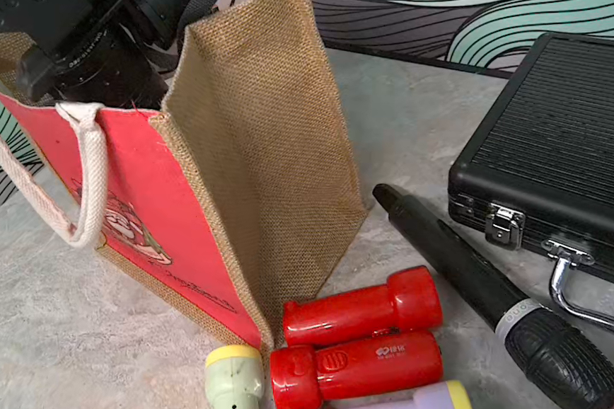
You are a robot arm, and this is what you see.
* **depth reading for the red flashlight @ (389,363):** 344 millimetres
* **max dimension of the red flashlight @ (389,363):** 123 millimetres
